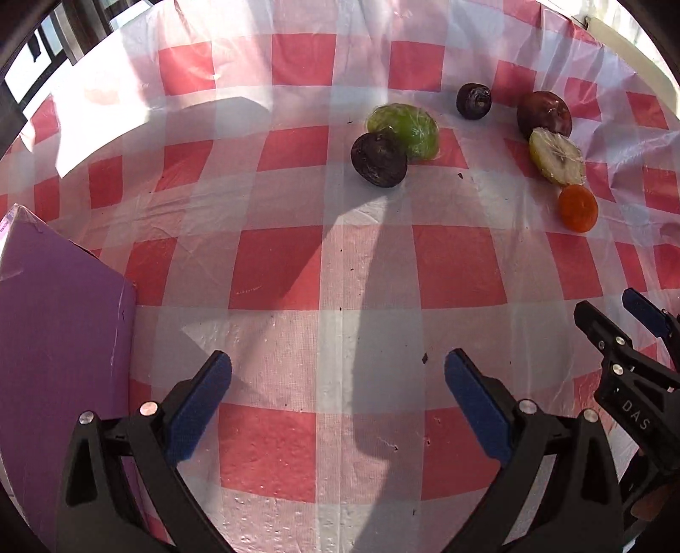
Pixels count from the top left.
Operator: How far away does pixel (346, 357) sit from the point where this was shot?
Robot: 13.4 centimeters
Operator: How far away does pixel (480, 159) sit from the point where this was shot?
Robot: 18.2 centimeters
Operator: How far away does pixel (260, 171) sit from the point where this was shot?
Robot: 19.0 centimeters
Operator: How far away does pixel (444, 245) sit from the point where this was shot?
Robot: 15.5 centimeters
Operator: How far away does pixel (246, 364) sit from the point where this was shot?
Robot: 13.6 centimeters
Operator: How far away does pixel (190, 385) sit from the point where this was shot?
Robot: 7.8 centimeters
